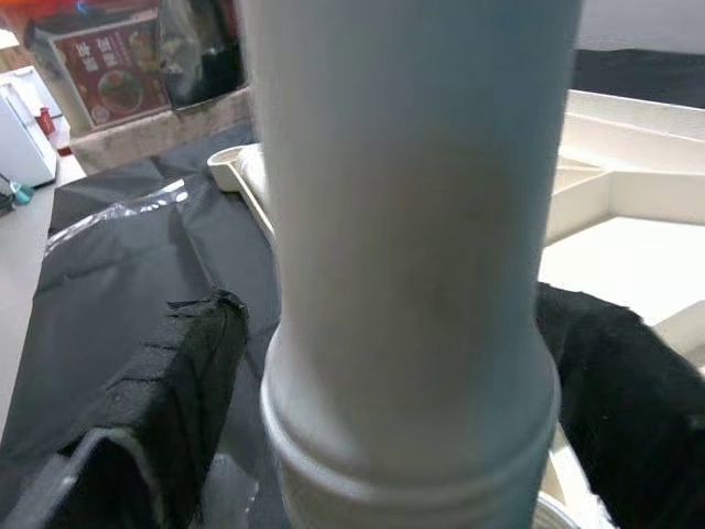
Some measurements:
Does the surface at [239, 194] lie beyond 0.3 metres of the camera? yes
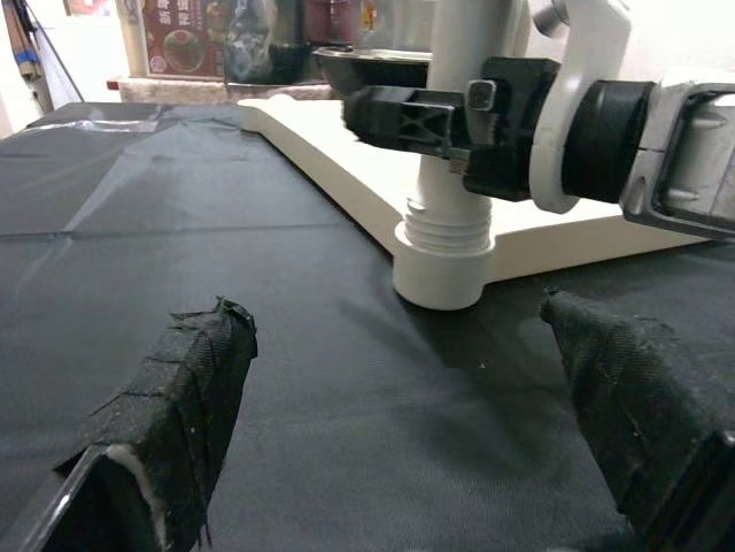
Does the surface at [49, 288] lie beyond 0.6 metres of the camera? no
